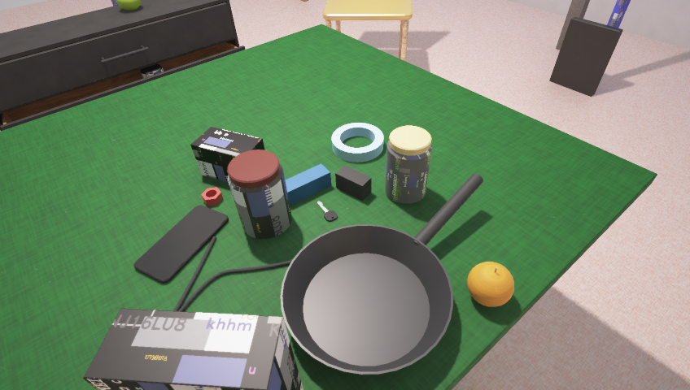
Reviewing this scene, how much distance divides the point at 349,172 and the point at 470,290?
308 mm

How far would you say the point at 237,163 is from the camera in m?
0.625

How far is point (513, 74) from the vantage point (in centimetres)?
236.5

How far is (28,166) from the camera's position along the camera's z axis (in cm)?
85.8

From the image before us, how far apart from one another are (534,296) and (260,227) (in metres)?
0.438

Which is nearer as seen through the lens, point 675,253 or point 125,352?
point 125,352

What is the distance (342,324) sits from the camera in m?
0.560

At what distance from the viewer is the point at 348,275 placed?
2.033 feet

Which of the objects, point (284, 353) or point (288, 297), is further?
point (288, 297)

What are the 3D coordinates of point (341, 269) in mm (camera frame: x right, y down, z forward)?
(-6, 119, 629)

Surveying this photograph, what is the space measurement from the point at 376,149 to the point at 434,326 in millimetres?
401

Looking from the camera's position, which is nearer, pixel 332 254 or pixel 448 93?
pixel 332 254

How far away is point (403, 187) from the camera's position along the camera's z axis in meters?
0.701

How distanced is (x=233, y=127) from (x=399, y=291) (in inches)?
22.68

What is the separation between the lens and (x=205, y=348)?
335mm

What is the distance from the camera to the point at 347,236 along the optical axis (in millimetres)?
642

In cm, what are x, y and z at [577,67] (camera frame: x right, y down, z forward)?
(125.3, -69.1, 213.2)
